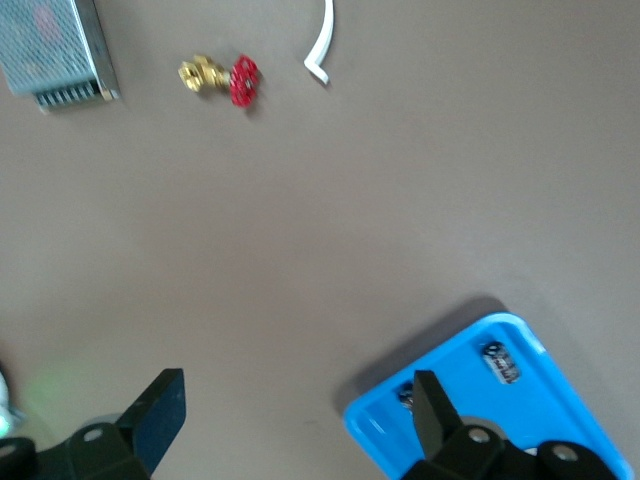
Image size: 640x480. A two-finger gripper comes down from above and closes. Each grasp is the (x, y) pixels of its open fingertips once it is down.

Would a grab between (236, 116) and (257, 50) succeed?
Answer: Yes

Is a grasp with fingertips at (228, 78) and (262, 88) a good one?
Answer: Yes

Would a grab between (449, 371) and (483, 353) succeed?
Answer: No

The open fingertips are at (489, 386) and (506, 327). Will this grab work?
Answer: No

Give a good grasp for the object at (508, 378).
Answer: [[479, 367], [514, 349]]

